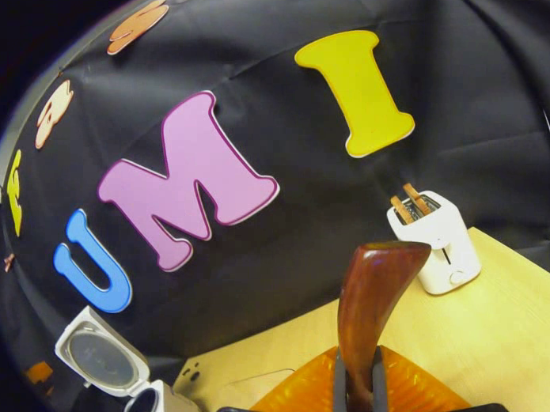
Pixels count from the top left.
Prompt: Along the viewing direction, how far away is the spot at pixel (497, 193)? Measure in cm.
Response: Somewhere near 39 centimetres.

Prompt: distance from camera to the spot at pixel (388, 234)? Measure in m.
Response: Maybe 0.52 metres.

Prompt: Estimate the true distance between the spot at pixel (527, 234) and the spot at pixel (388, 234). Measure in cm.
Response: Around 35 centimetres.

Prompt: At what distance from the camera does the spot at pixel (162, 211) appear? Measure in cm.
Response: The depth is 50 centimetres.

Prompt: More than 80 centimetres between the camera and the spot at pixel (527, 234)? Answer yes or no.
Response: no

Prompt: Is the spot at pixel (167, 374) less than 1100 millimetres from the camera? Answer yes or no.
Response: yes

